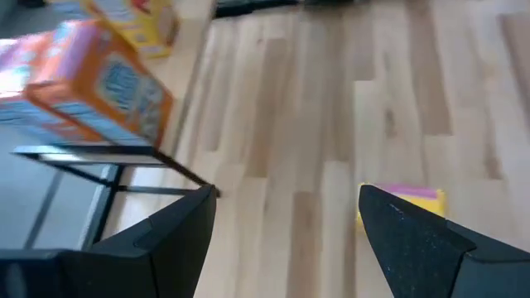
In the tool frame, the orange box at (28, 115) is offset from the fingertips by 0.226 m left, 0.004 m up and 0.139 m forward.
